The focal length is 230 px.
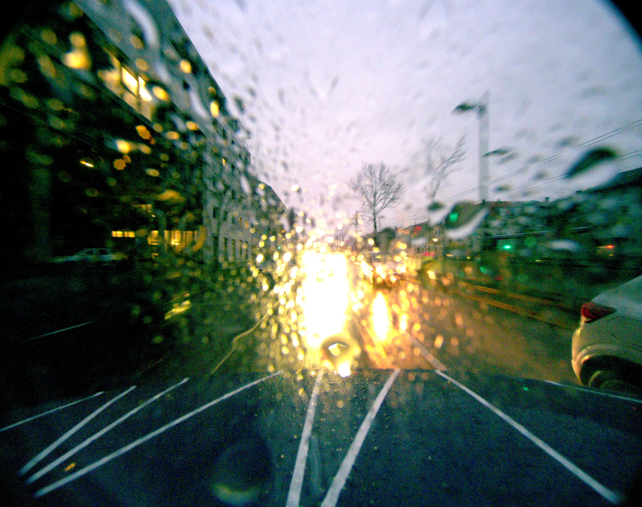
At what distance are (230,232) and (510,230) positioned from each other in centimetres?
6180

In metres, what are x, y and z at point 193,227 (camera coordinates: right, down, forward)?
(-14.76, -3.20, 25.74)

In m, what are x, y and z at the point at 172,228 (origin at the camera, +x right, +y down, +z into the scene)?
(-17.14, -3.17, 25.73)

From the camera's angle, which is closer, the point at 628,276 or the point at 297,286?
the point at 628,276

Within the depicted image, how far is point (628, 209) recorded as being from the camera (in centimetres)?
3383

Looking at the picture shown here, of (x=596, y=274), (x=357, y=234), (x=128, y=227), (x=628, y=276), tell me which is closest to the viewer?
(x=628, y=276)

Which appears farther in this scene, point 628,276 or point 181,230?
point 181,230

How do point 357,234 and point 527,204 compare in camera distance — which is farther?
point 527,204

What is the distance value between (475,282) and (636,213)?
48401mm

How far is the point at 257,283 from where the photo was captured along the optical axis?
11.9m

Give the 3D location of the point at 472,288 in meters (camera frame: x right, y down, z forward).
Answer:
(5.15, 1.11, 7.75)

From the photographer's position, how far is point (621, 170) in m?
12.4

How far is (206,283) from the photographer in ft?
35.7

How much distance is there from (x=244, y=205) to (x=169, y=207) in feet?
36.8

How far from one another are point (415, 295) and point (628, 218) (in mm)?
50191

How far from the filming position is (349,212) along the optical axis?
2856cm

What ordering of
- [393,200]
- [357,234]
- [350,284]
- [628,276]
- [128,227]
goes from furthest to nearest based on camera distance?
[357,234], [128,227], [393,200], [350,284], [628,276]

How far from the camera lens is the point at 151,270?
1586cm

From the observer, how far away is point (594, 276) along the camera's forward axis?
203cm

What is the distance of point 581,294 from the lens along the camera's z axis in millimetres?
2094

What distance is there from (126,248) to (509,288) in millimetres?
26616

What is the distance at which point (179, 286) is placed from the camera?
9662 millimetres

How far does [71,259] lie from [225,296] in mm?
11063
